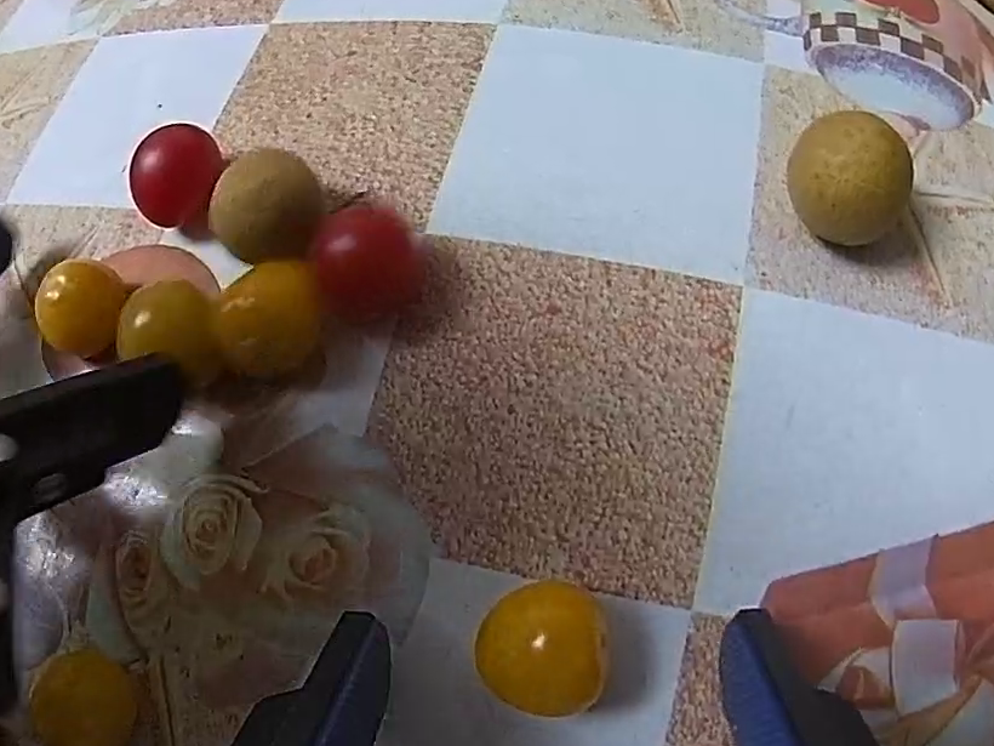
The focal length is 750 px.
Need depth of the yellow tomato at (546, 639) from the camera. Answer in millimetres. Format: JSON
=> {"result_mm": 109}
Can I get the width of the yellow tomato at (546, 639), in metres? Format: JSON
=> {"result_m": 0.021}
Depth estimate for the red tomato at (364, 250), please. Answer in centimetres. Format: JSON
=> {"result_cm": 13.0}
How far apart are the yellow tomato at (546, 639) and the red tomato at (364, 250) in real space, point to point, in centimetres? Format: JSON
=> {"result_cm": 7.6}
